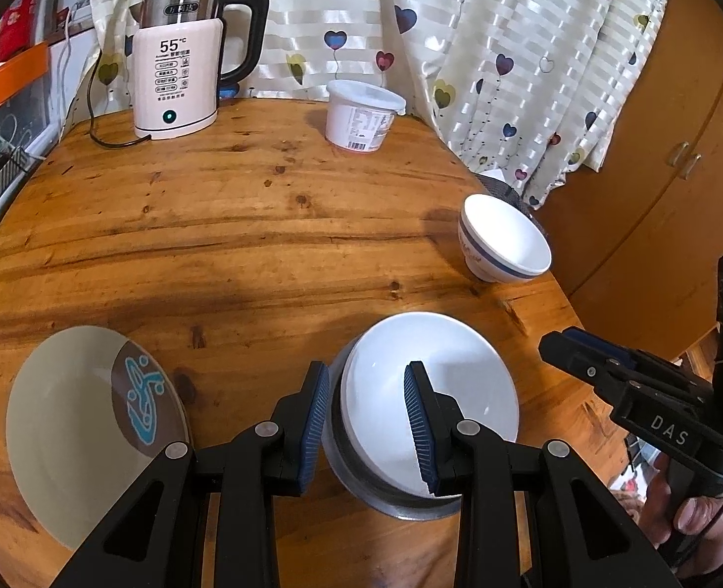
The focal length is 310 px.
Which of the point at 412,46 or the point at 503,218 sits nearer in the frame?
the point at 503,218

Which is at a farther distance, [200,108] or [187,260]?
[200,108]

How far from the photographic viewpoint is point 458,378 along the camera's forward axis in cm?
18.5

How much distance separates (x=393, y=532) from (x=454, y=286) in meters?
0.23

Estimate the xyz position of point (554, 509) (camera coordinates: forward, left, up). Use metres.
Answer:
(0.046, -0.044, -0.049)

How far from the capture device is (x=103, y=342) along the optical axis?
5.52 inches

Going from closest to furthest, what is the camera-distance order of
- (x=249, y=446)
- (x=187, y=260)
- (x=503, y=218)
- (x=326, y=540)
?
(x=249, y=446) → (x=326, y=540) → (x=187, y=260) → (x=503, y=218)

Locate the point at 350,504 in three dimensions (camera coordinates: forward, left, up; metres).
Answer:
(0.160, 0.007, -0.133)

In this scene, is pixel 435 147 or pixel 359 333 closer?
pixel 359 333

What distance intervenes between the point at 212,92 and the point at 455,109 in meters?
0.56

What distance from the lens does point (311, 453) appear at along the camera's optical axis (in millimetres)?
79

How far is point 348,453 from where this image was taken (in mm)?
137

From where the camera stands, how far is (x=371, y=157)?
1.373 feet

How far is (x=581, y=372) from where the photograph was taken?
0.13 meters

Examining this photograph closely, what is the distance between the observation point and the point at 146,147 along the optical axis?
31.2cm

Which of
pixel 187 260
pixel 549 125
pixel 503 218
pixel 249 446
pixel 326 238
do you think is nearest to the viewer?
pixel 249 446

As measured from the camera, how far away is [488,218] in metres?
0.32

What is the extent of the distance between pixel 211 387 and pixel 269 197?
0.680 feet

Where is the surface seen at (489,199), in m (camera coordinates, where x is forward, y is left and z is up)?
(0.310, -0.144, 0.106)

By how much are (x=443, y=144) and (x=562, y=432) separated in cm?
54.0

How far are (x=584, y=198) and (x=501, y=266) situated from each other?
0.85 m

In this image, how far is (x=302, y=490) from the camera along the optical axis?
68mm

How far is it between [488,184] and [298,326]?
0.74 metres
